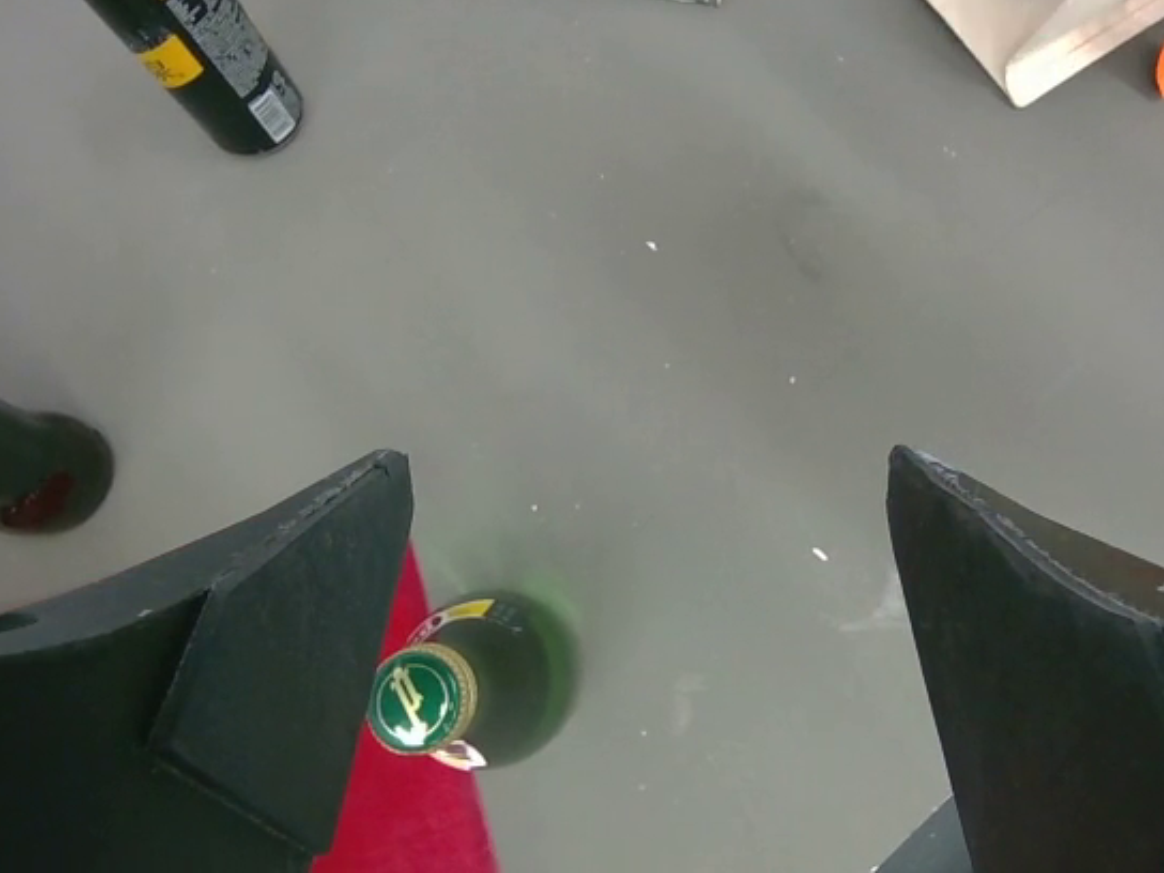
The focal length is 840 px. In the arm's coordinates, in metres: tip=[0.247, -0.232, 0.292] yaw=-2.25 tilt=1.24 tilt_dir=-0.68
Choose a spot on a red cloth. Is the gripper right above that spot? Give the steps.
Red cloth: pixel (411, 818)
Going straight down, the gripper lands at: (652, 602)
Offset right in the image ~ -0.109 m
Offset up in the image ~ -0.096 m
Image right, in the arm's axes = (cos(yaw), sin(yaw)) = (cos(-2.25), sin(-2.25)) = (-0.628, -0.778)
Image up, in the arm's axes = (-sin(yaw), cos(yaw)) = (0.778, -0.628)
Move = offset right * image right + offset up * image up = -0.109 * (-0.628, -0.778) + (-0.096) * (0.778, -0.628) = (-0.006, 0.145) m
Goal = tip + move = (0.247, -0.232) + (-0.006, 0.145) = (0.241, -0.087) m
Distance to move = sqrt((-0.006)**2 + 0.145**2) = 0.145 m
Lined up (within 0.02 m)? 0.145 >= 0.02, so no
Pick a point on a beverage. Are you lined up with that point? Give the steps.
Beverage: pixel (22, 471)
Going straight down, the gripper lands at: (652, 602)
Offset right in the image ~ -0.281 m
Offset up in the image ~ 0.050 m
Image right, in the arm's axes = (cos(yaw), sin(yaw)) = (cos(-2.25), sin(-2.25)) = (-0.628, -0.778)
Image up, in the arm's axes = (-sin(yaw), cos(yaw)) = (0.778, -0.628)
Move = offset right * image right + offset up * image up = -0.281 * (-0.628, -0.778) + 0.050 * (0.778, -0.628) = (0.215, 0.187) m
Goal = tip + move = (0.247, -0.232) + (0.215, 0.187) = (0.462, -0.045) m
Distance to move = sqrt(0.215**2 + 0.187**2) = 0.285 m
Lined up (within 0.02 m)? 0.285 >= 0.02, so no
